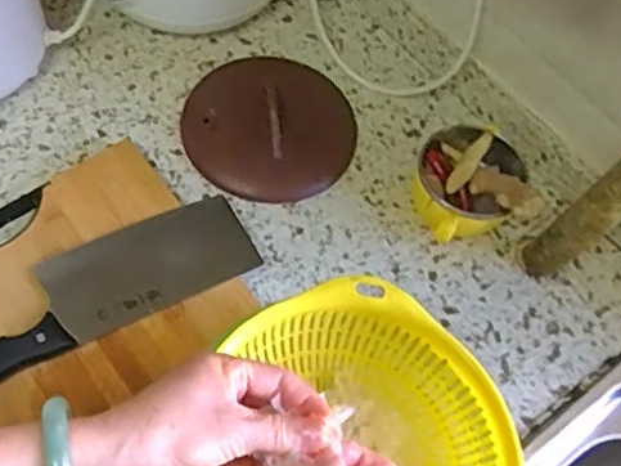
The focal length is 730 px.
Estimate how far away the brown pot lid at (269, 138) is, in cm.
70.4
